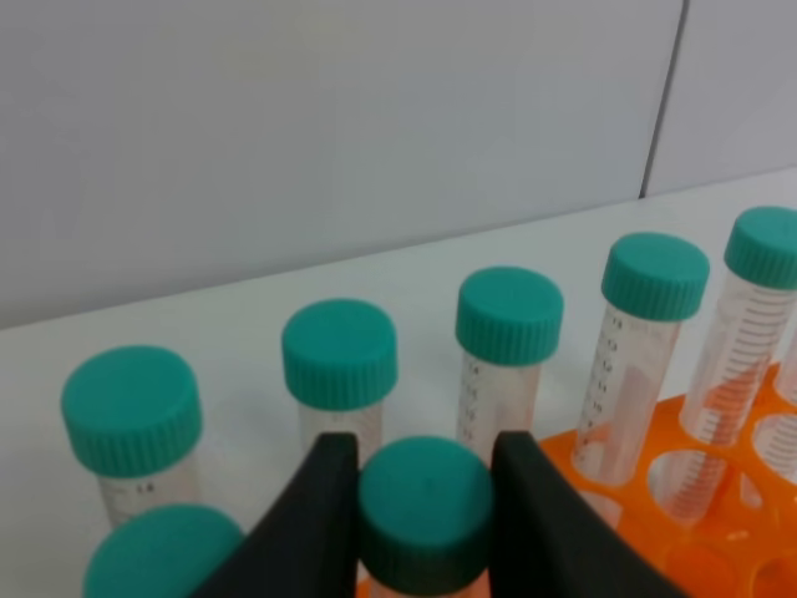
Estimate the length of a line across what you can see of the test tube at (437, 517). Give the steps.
True size ~ 1.8 cm
Opposite edges: (360, 517), (492, 517)
Apparent size = 492 - 360 = 132 px
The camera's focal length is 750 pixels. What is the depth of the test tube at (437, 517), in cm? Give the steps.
Distance = focal length * true size / apparent size = 750 * 1.8 / 132 = 10.2 cm
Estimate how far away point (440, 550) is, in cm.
10.0
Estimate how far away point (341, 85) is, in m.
0.332
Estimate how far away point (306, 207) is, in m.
0.358
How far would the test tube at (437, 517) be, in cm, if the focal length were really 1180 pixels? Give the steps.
Distance = focal length * true size / apparent size = 1180 * 1.8 / 132 = 16.1 cm
